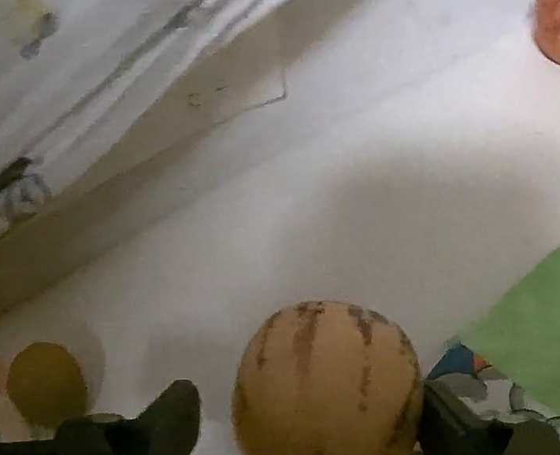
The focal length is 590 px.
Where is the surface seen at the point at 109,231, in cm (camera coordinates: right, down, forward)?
(-6.8, 0.1, 23.0)

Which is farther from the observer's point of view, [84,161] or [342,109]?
[342,109]

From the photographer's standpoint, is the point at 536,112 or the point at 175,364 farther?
the point at 536,112

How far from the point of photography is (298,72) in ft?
0.821

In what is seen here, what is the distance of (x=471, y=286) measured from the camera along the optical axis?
202 mm

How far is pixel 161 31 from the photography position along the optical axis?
16.8 centimetres

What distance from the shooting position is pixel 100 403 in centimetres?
18.6

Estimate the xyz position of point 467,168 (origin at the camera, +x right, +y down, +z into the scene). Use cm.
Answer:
(8.0, -2.6, 24.3)

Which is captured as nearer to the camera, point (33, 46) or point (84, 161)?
point (33, 46)

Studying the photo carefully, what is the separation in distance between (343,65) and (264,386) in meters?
0.172

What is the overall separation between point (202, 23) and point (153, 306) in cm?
10.2

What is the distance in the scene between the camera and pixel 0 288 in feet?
0.687

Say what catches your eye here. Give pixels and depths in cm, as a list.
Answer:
- striped round fruit (328, 395): 12.8 cm

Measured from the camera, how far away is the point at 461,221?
0.223 m

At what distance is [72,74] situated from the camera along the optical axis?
163 millimetres

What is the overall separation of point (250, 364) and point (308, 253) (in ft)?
0.286

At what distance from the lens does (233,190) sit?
0.247 meters

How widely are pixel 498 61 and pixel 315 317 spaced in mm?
224
